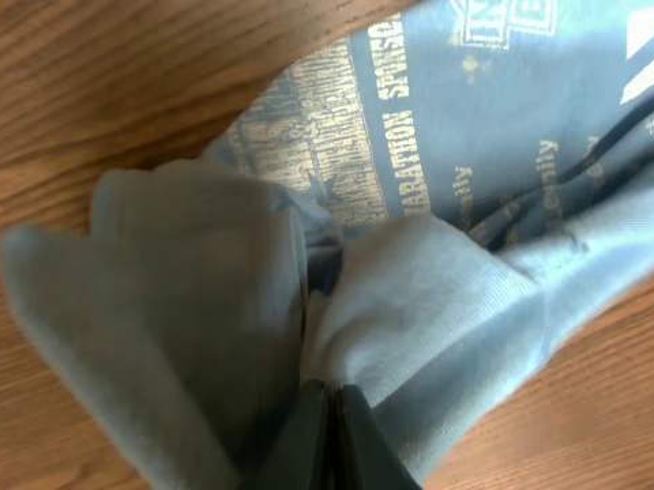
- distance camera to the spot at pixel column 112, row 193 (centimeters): 18.7
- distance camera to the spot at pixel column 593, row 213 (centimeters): 20.7
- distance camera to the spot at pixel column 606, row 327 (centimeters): 25.2
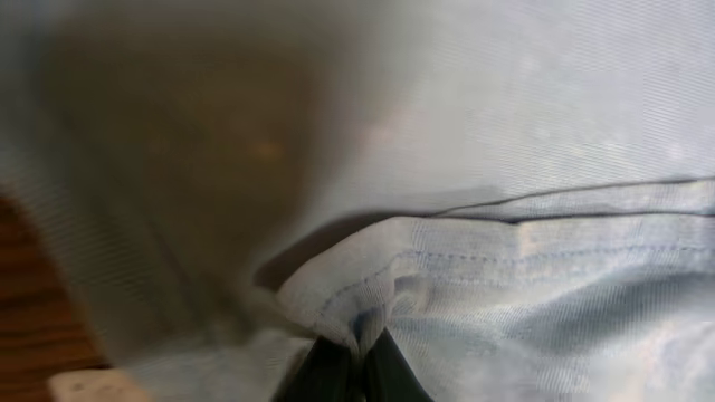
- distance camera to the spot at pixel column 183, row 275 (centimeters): 9.1
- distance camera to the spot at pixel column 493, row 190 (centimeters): 9.7
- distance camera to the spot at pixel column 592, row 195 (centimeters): 10.1
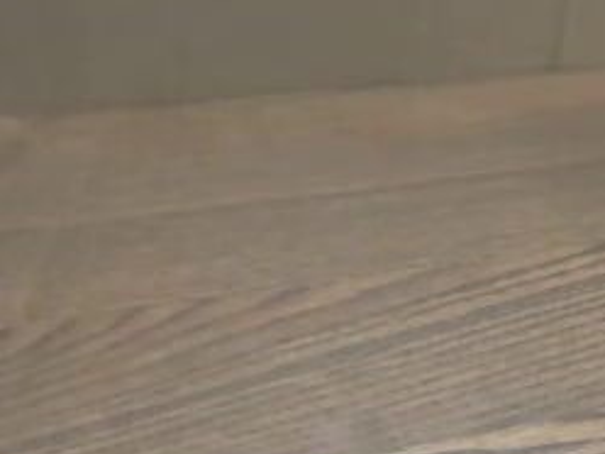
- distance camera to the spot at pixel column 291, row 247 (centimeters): 44.7
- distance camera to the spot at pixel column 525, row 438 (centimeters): 32.4
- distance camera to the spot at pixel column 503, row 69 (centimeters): 65.4
